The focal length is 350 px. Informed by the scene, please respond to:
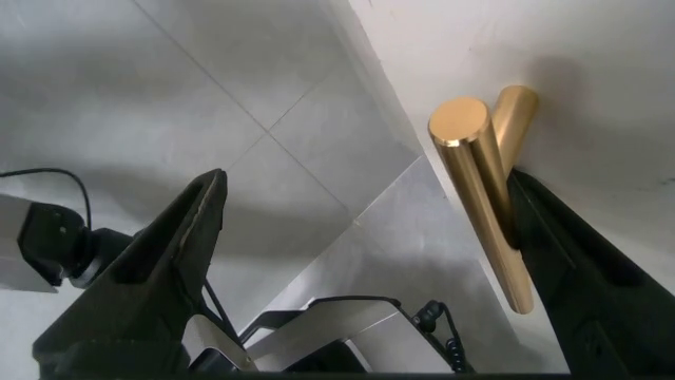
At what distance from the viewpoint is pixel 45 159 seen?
18.94 inches

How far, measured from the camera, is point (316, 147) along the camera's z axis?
0.66 meters

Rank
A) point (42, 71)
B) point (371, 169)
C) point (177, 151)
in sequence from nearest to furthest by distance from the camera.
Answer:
point (42, 71) < point (177, 151) < point (371, 169)

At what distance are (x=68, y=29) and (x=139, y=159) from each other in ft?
0.64

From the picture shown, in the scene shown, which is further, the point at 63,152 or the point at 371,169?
the point at 371,169

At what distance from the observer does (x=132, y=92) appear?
473 mm

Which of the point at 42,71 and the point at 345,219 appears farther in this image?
the point at 345,219

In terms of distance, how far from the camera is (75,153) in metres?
0.49

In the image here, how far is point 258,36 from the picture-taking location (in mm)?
495

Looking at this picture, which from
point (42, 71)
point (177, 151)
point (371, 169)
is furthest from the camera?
point (371, 169)

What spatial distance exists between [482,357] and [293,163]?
1.669 ft

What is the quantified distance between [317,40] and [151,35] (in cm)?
23.1

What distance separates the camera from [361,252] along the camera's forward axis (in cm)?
89.0

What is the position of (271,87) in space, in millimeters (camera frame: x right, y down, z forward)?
(-103, -163, 547)

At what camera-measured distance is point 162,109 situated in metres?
0.50

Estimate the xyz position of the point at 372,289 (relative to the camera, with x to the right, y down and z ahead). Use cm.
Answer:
(8.8, 24.3, 83.5)

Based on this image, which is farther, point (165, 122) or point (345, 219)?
point (345, 219)

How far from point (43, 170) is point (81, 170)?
4.4 cm

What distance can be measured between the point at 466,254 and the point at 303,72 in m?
0.51

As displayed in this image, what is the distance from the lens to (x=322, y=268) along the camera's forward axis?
0.90 m

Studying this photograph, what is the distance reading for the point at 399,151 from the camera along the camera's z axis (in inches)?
29.44

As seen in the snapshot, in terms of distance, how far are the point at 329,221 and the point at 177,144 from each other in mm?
378

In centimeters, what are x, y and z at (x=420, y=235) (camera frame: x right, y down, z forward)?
(20.2, 11.2, 83.1)
